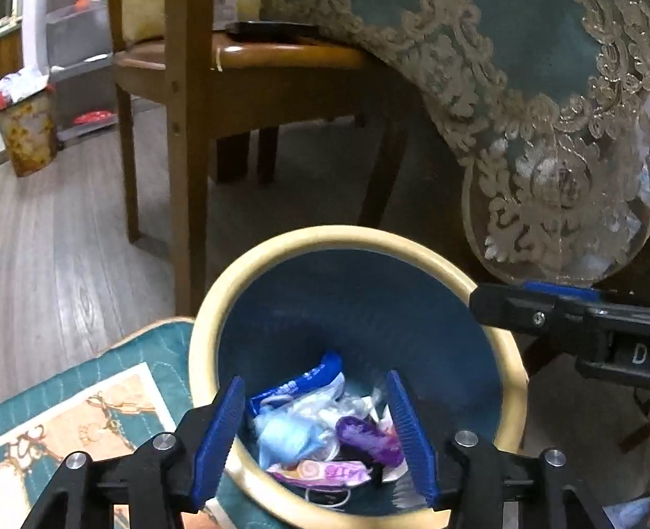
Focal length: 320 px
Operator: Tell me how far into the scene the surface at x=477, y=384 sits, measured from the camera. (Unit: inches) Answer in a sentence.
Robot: The surface at x=477, y=384 has a depth from the camera of 10.1 inches.
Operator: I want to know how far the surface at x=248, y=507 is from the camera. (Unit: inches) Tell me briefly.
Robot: The surface at x=248, y=507 sits 5.7 inches from the camera.
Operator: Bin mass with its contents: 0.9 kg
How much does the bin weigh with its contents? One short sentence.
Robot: The bin weighs 0.9 kg with its contents.
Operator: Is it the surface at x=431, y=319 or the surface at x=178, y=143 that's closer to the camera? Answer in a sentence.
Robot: Comparing the surface at x=431, y=319 with the surface at x=178, y=143, the nearer to the camera is the surface at x=178, y=143.
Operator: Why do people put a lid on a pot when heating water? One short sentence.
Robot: A lid traps heat so the water boils faster.
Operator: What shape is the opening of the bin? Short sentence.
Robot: The bin's opening is round.
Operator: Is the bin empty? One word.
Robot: No
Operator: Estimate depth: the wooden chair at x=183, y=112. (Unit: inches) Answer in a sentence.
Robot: The estimated depth of the wooden chair at x=183, y=112 from the camera is 9.0 inches.
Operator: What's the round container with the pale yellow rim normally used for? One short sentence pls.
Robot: It's normally used for holding trash.
